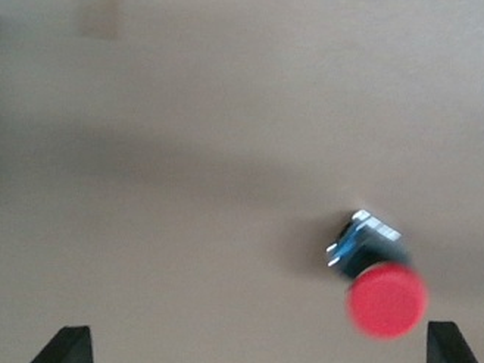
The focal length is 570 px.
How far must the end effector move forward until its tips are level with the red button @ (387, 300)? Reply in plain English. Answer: The approach-axis offset between the TCP and the red button @ (387, 300) is 12 centimeters.
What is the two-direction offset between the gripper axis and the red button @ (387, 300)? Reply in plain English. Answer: The sideways and vertical offset from the gripper's axis to the red button @ (387, 300) is 5 centimeters to the right and 4 centimeters down.
